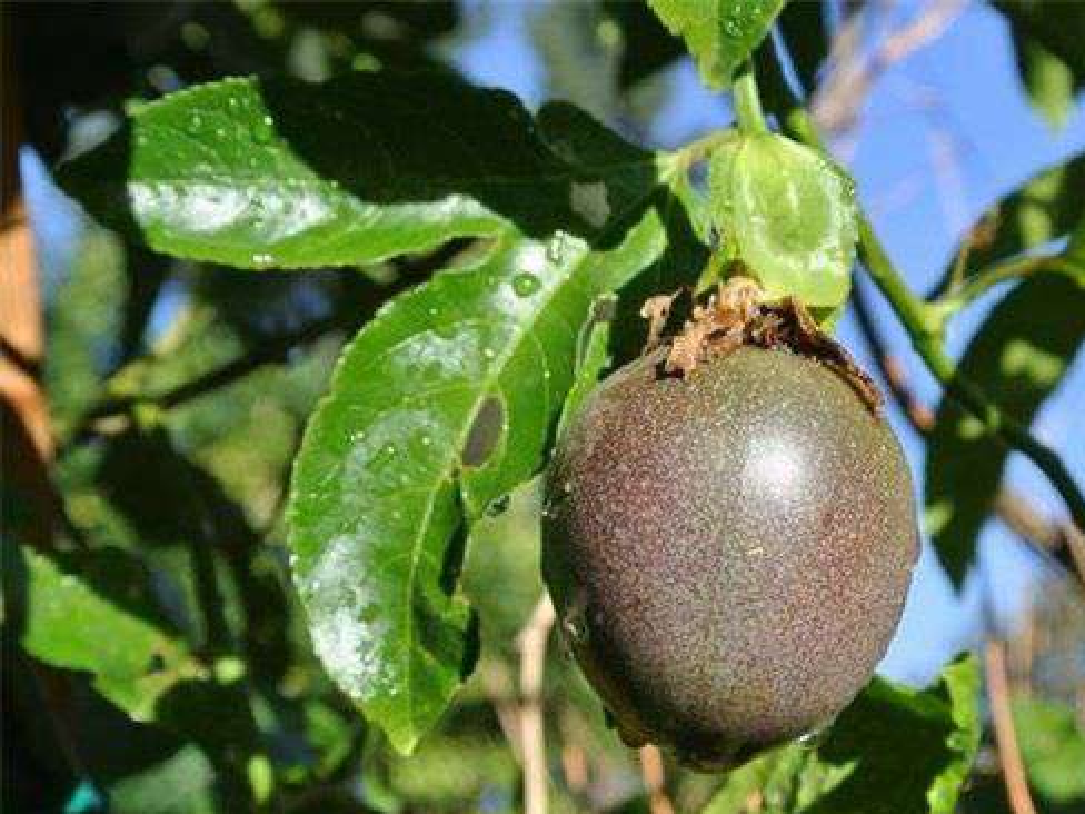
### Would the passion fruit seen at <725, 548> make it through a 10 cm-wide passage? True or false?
True.

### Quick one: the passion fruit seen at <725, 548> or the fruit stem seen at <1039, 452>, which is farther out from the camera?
The fruit stem.

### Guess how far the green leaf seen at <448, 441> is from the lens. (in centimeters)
44.2 cm.

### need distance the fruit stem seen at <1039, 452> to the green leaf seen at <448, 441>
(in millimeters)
107 mm.

